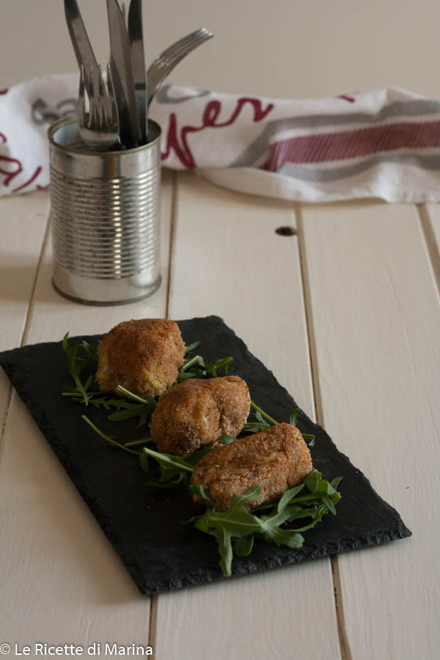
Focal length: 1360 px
Operator: Which sits closer to the camera, the fried potato croquette near (254, 466) or the can rim, in this frame?
Robot: The fried potato croquette
Operator: What is the length of the metal tin can at its widest or tallest, whichever is longer?
Robot: Around 4.9in
Operator: How long is the fried potato croquette near (254, 466), measured along its longest visible side?
Robot: Around 2.4in
Operator: Quick check: the fried potato croquette near (254, 466) wider than 3in? (yes/no)
Robot: No
Operator: Depth to the metal tin can, please.
Robot: Around 34.5in
Operator: How wide does the metal tin can measure?
Robot: Around 2.8in
Operator: Longest visible extent of the can rim?
Robot: Around 2.9in
